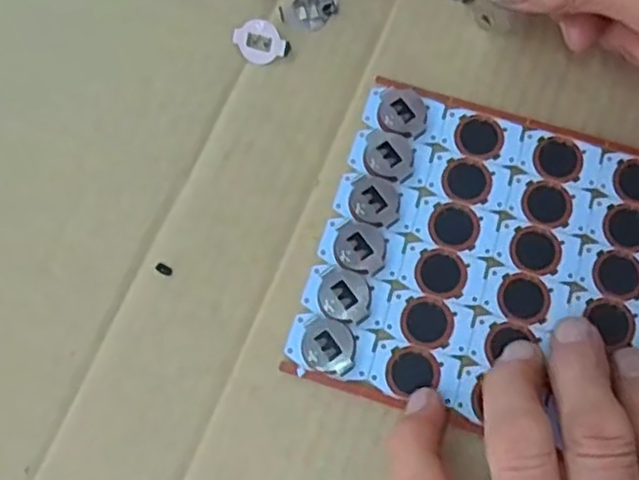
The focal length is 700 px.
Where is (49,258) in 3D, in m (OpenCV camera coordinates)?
(-0.097, 0.007, 0.259)

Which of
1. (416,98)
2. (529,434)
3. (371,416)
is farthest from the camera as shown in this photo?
(416,98)

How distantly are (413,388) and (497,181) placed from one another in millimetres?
81

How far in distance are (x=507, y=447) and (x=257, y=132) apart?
14.6 centimetres

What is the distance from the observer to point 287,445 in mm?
235

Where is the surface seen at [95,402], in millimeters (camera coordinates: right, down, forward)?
(-75, 55, 241)

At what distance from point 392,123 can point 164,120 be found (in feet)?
0.287

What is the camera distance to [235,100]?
0.892ft

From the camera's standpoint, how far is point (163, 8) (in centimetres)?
28.4

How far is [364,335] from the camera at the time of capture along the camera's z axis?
241mm

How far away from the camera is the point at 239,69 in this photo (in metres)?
0.275

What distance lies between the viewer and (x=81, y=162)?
269mm

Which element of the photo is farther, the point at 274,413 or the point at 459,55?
the point at 459,55

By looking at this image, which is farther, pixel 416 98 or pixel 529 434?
pixel 416 98

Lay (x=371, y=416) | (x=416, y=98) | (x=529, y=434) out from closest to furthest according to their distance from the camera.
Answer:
1. (x=529, y=434)
2. (x=371, y=416)
3. (x=416, y=98)

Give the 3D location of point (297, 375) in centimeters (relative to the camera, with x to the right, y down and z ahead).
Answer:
(-0.7, 4.6, 24.0)

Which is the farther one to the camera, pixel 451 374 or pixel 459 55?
pixel 459 55

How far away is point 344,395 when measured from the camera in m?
0.238

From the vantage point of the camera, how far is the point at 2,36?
0.285 metres

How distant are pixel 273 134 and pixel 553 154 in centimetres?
10.5

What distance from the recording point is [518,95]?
10.44 inches

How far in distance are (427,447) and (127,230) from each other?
0.432 ft

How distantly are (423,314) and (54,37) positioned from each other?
0.598ft
